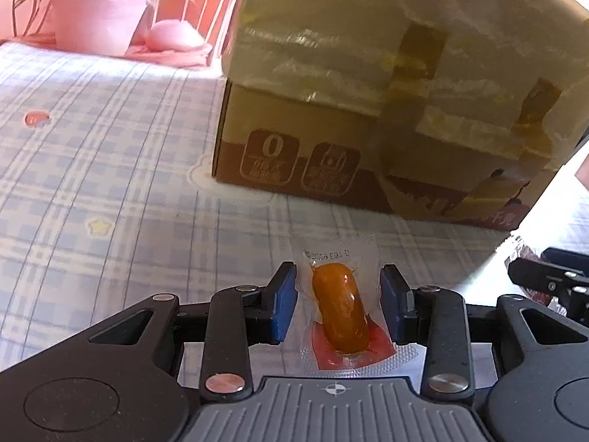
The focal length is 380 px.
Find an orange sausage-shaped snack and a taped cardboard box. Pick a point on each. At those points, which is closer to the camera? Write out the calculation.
Orange sausage-shaped snack: at (350, 323), depth ≈ 13.1 cm
Taped cardboard box: at (409, 71), depth ≈ 22.4 cm
Depths: 13.1 < 22.4
Closer: orange sausage-shaped snack
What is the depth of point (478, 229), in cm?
33.0
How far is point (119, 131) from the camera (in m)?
0.274
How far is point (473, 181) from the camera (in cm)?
28.7
